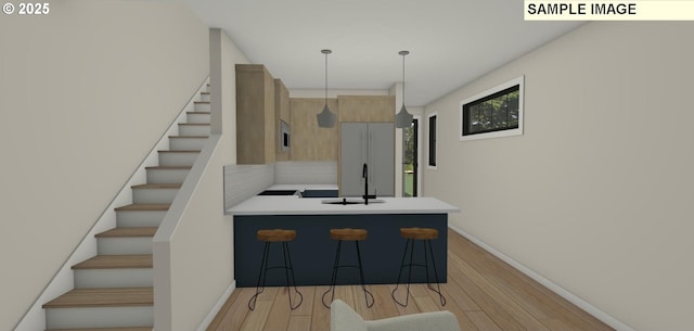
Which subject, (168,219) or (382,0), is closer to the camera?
(168,219)

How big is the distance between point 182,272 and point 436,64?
168 inches

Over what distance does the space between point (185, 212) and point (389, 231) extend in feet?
7.62

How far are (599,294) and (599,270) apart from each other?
231mm

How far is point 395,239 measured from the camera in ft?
13.0

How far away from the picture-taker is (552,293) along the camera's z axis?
3732mm

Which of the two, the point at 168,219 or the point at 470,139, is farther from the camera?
the point at 470,139

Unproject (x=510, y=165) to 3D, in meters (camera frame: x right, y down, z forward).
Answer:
(2.37, 0.00, 4.77)

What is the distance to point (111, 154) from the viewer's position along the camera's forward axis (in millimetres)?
3453

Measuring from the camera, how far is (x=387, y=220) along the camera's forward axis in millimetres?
3953

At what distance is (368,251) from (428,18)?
8.66 feet

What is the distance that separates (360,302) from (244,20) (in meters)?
3.14

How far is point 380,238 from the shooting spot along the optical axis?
13.0 ft

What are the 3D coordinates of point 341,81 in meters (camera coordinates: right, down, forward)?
(-0.11, -1.54, 6.03)

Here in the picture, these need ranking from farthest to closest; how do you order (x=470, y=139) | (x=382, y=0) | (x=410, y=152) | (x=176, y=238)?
(x=410, y=152)
(x=470, y=139)
(x=382, y=0)
(x=176, y=238)

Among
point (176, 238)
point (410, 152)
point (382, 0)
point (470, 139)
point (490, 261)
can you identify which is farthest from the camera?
point (410, 152)

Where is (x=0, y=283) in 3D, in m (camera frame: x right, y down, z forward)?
(-2.29, 0.78, 2.16)

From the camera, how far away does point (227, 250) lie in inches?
141

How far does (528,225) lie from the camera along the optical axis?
429 cm

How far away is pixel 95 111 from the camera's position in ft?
10.7

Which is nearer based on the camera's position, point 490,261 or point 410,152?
point 490,261

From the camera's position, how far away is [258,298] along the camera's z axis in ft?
11.7

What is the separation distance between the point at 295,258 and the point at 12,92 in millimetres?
2866
